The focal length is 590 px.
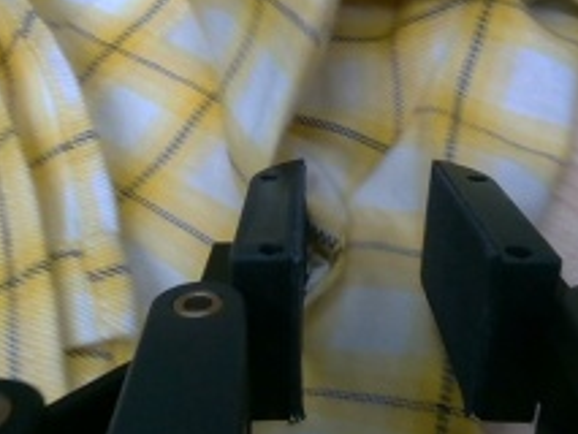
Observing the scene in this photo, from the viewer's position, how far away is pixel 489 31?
0.413 feet

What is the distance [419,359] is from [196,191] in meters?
0.05

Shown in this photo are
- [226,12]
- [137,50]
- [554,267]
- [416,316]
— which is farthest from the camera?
[137,50]

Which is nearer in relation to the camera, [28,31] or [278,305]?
[278,305]

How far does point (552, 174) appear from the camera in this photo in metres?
0.11

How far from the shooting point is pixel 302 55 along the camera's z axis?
10.0 centimetres

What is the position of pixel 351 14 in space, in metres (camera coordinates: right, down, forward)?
(0.015, -0.048, 0.137)

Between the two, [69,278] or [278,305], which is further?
[69,278]

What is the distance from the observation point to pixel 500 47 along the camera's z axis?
0.12 metres

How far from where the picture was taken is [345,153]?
0.11 meters

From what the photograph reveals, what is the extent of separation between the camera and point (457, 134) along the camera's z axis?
10.5cm

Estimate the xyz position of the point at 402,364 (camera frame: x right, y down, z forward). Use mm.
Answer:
(17, 22, 91)

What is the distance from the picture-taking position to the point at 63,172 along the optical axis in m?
0.11

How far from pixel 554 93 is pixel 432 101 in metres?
0.03

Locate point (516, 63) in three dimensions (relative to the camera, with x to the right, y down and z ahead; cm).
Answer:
(4.8, -3.3, 12.2)

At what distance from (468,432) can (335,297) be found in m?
0.03

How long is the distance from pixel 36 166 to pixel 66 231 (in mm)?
19

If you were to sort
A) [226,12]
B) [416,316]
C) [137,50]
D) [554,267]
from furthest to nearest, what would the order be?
[137,50], [226,12], [416,316], [554,267]

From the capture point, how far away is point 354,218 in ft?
0.34

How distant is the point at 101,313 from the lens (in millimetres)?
100

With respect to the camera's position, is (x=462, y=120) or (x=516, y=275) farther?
(x=462, y=120)

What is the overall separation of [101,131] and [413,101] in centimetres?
6.6

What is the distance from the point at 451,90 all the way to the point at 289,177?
42 millimetres
